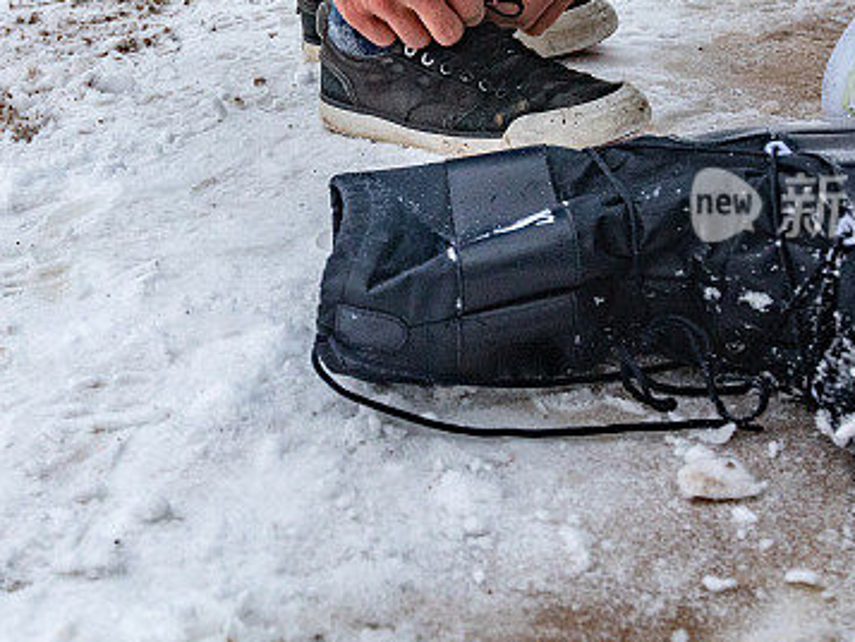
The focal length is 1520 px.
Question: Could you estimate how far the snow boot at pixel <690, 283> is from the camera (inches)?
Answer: Approx. 37.7 inches

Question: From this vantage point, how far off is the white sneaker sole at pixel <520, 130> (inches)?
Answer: Approx. 48.5 inches

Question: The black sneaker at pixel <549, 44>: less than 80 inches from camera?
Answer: Yes

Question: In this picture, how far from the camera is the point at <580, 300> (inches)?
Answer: Approx. 37.8 inches

